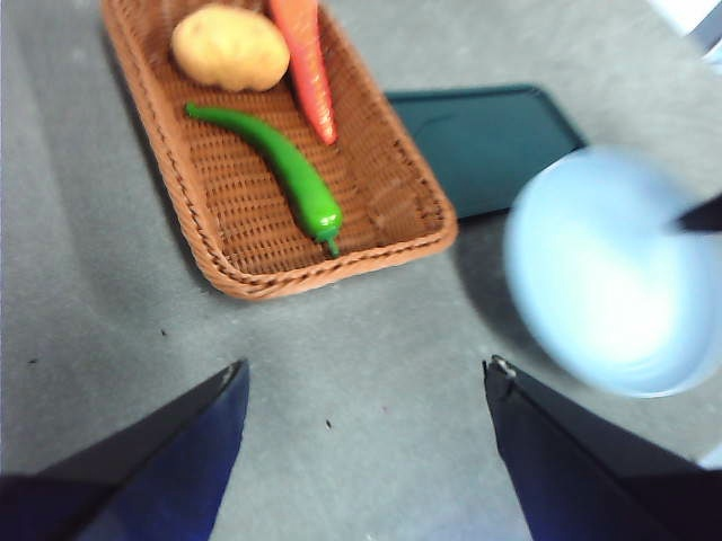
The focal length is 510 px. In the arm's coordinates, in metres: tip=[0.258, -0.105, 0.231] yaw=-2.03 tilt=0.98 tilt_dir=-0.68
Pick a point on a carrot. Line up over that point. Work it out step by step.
Carrot: at (307, 68)
Where the gripper would land: (254, 524)
Error right in the image: about -0.004 m
Error up in the image: about 0.343 m
Image right, in the arm's axes = (cos(yaw), sin(yaw)) = (cos(-2.03), sin(-2.03)) = (-0.443, -0.896)
Image up, in the arm's axes = (-sin(yaw), cos(yaw)) = (0.896, -0.443)
Move = error right * image right + error up * image up = -0.004 * (-0.443, -0.896) + 0.343 * (0.896, -0.443) = (0.309, -0.148) m
New position = tip + move = (0.258, -0.105) + (0.309, -0.148) = (0.567, -0.253) m
Length of the move = sqrt(0.309^2 + (-0.148)^2) = 0.343 m
Lined up before the move (within 0.02 m)? 0.343 >= 0.02, so no
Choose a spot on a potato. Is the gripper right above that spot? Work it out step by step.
Potato: at (231, 47)
Where the gripper would land: (254, 524)
Error right in the image: about -0.065 m
Error up in the image: about 0.324 m
Image right, in the arm's axes = (cos(yaw), sin(yaw)) = (cos(-2.03), sin(-2.03)) = (-0.443, -0.896)
Image up, in the arm's axes = (-sin(yaw), cos(yaw)) = (0.896, -0.443)
Move = error right * image right + error up * image up = -0.065 * (-0.443, -0.896) + 0.324 * (0.896, -0.443) = (0.319, -0.085) m
New position = tip + move = (0.258, -0.105) + (0.319, -0.085) = (0.577, -0.190) m
Length of the move = sqrt(0.319^2 + (-0.085)^2) = 0.330 m
Lined up (within 0.02 m)? 0.330 >= 0.02, so no
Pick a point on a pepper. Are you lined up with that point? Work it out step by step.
Pepper: at (276, 158)
Where the gripper would land: (254, 524)
Error right in the image: about -0.019 m, after correcting for the viewing angle (in raw pixels, the point is right of the landing spot)
Error up in the image: about 0.247 m
Image right, in the arm's axes = (cos(yaw), sin(yaw)) = (cos(-2.03), sin(-2.03)) = (-0.443, -0.896)
Image up, in the arm's axes = (-sin(yaw), cos(yaw)) = (0.896, -0.443)
Move = error right * image right + error up * image up = -0.019 * (-0.443, -0.896) + 0.247 * (0.896, -0.443) = (0.230, -0.092) m
New position = tip + move = (0.258, -0.105) + (0.230, -0.092) = (0.488, -0.197) m
Length of the move = sqrt(0.230^2 + (-0.092)^2) = 0.248 m
Lined up (within 0.02 m)? 0.248 >= 0.02, so no
